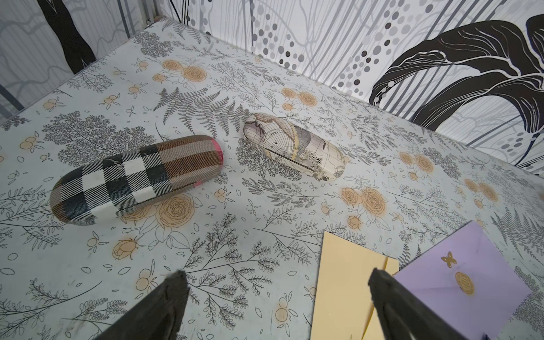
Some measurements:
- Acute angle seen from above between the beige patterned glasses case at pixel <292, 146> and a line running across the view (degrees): 20 degrees
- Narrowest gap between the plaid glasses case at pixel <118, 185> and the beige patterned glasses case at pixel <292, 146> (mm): 43 mm
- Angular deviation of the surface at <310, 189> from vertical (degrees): 90 degrees
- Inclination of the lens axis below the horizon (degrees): 55 degrees
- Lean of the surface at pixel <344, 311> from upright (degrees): 88 degrees
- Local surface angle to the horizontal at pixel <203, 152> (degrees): 9 degrees
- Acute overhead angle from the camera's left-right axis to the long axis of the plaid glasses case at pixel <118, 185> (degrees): 31 degrees
